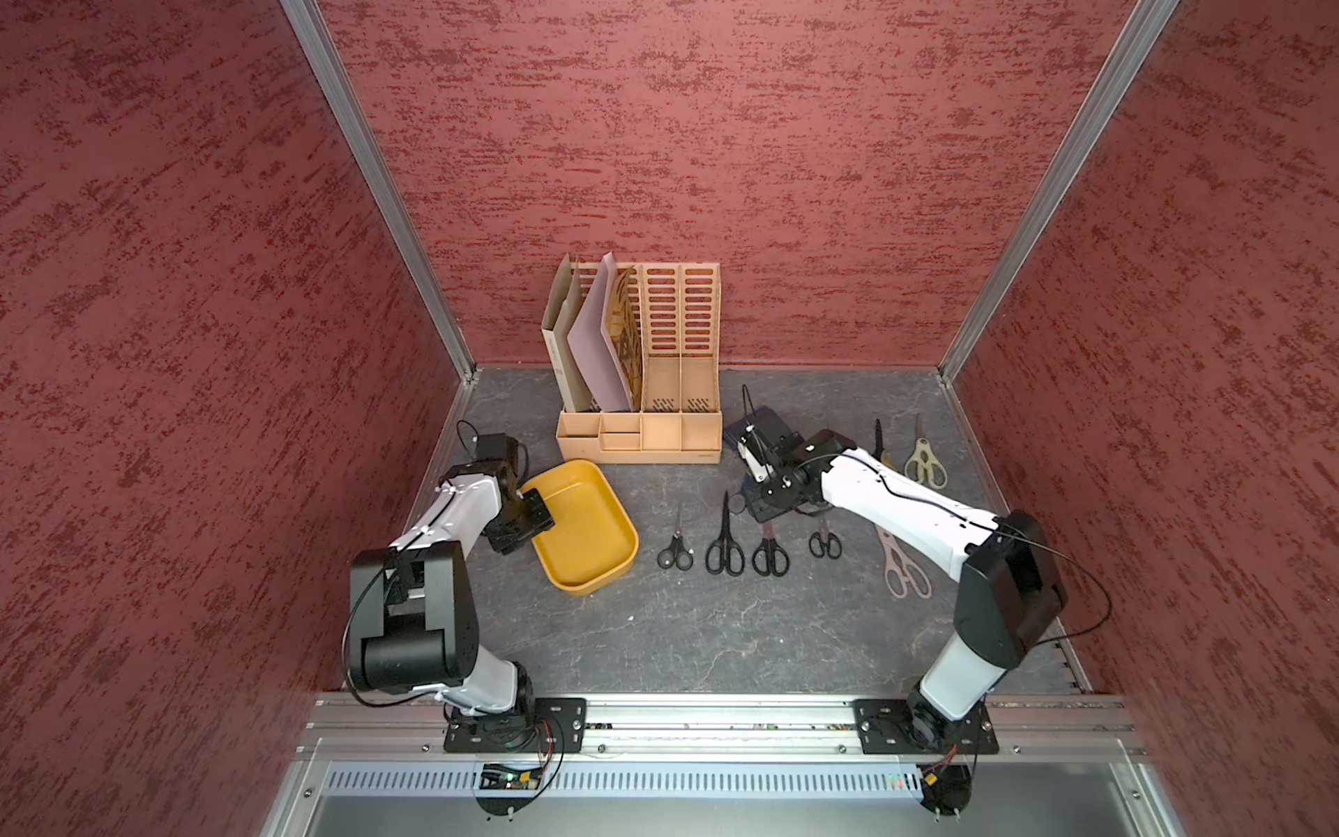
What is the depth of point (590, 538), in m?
0.942
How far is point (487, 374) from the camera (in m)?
1.230
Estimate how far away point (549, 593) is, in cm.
88.6
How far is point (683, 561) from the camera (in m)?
0.925
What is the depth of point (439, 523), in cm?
52.5
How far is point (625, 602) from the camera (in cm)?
87.8
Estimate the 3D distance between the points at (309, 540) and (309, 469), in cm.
10.6
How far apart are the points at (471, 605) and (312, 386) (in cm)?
49.8
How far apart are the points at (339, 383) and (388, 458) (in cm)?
18.5
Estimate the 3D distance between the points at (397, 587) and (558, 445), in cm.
52.8
